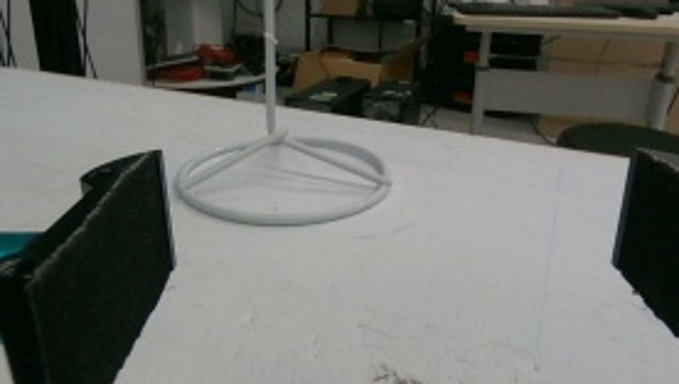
Q: How much distance separates the camera from point (321, 200)?
Options: 64.8 centimetres | 32.0 centimetres | 131.4 centimetres
A: 32.0 centimetres
Q: What's the distance from my viewpoint to point (517, 289)?
Options: 12.1 centimetres | 24.1 centimetres
A: 24.1 centimetres
Q: Is point (426, 262) farther from the camera than point (490, 80)?
Options: No | Yes
A: No
Q: Estimate depth: point (599, 20).
Options: 69.3 centimetres | 254.2 centimetres | 132.8 centimetres
A: 132.8 centimetres
Q: What's the depth of point (328, 254) in this frame?
Options: 5.5 centimetres | 26.5 centimetres | 57.8 centimetres | 12.1 centimetres
A: 26.5 centimetres
